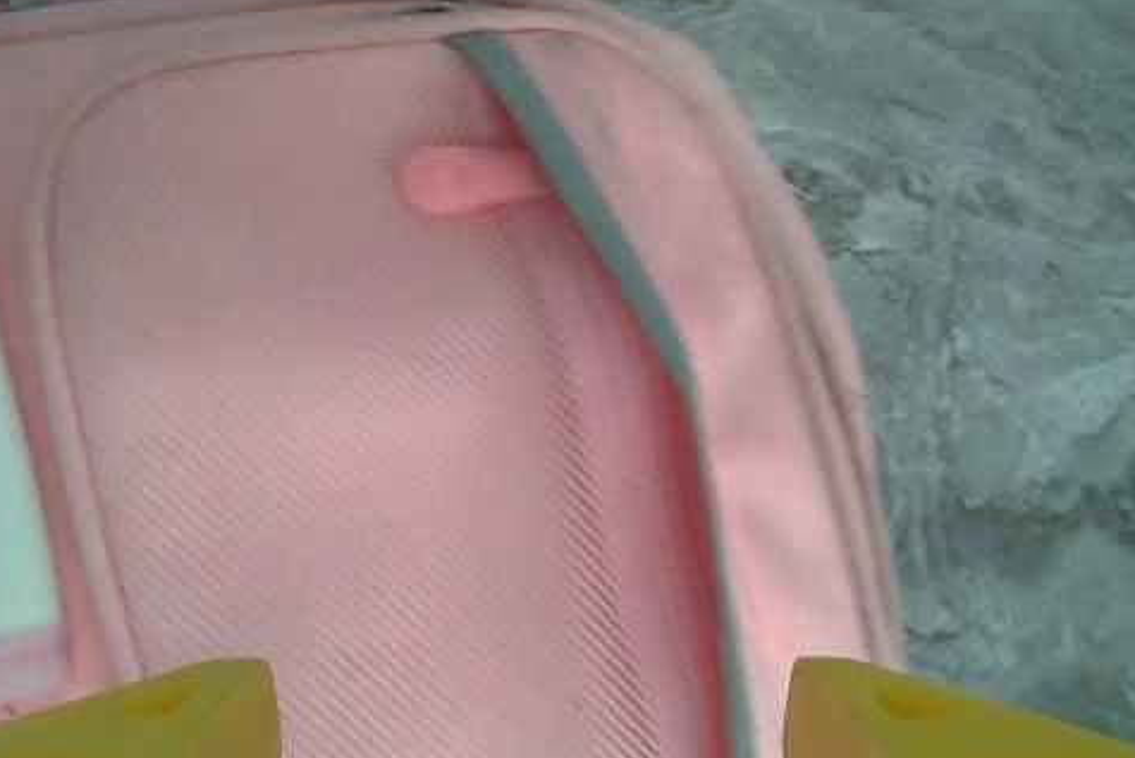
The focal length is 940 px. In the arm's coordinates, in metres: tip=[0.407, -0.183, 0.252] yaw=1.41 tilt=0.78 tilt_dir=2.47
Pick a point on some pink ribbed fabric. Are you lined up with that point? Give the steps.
Pink ribbed fabric: at (364, 500)
Where the gripper would land if lowered vertically: (318, 640)
Error right in the image ≈ 0.008 m
Error up in the image ≈ 0.026 m
Image right, in the arm's axes = (cos(yaw), sin(yaw)) = (cos(1.41), sin(1.41)) = (0.160, 0.987)
Image up, in the arm's axes = (-sin(yaw), cos(yaw)) = (-0.987, 0.160)
Move = error right × image right + error up × image up = 0.008 × (0.160, 0.987) + 0.026 × (-0.987, 0.160) = (-0.024, 0.012) m
Goal = tip + move = (0.407, -0.183) + (-0.024, 0.012) = (0.383, -0.171) m
Distance to move = √((-0.024)² + 0.012²) = 0.027 m
Lined up (within 0.02 m)? 0.027 ≥ 0.02, so no
